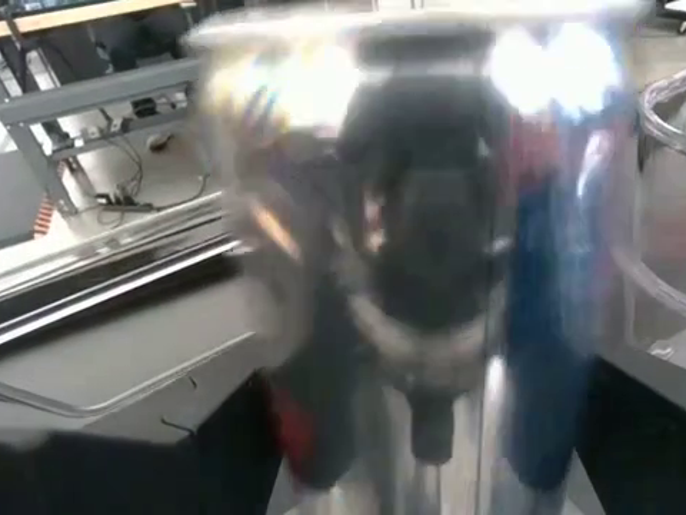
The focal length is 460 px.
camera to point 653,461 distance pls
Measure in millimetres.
66 millimetres

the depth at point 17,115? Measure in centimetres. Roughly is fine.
187 centimetres

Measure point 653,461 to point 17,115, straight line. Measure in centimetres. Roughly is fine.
229 centimetres

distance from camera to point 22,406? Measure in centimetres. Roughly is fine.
22 centimetres

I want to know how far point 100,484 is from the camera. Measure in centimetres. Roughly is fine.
4 centimetres

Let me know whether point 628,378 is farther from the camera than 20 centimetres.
no

